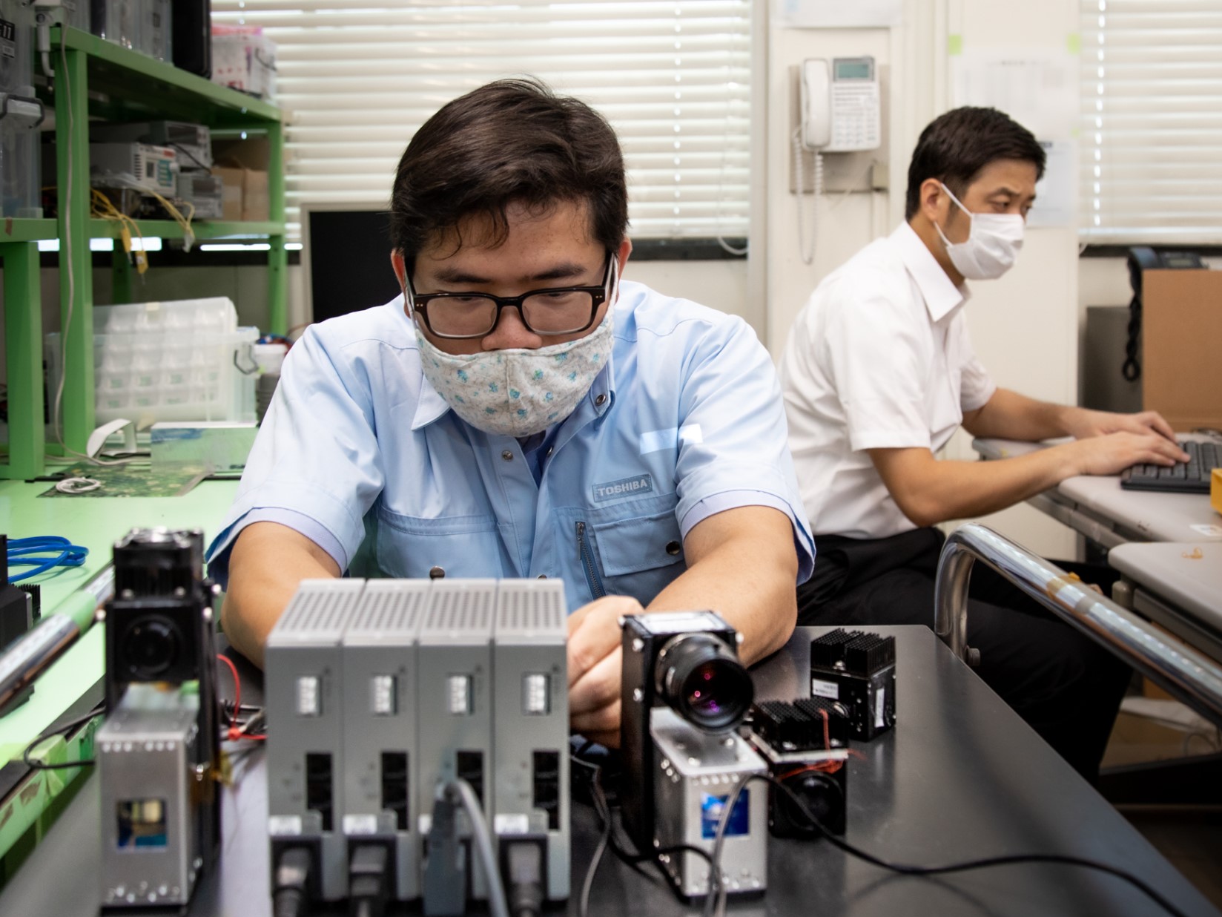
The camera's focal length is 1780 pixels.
Depth of the black trousers from the viewer? Round it. Use a full sentence.

Relative to the camera, the black trousers sits at a depth of 7 feet.

What is the longest dimension of the clear plastic storage bin? Round it. Use a full sentence.

At its longest, the clear plastic storage bin measures roughly 1 foot.

Tell me the distance between the computer monitor located at [345, 258] and the black trousers located at [995, 629]. Round it. Use a full sentence.

The actual distance between the computer monitor located at [345, 258] and the black trousers located at [995, 629] is close to 4 feet.

What depth would a depth sensor at the camera report for the wall-mounted telephone located at [833, 123]? Round it. Use a full sentence.

From the lens, the wall-mounted telephone located at [833, 123] is about 9 feet away.

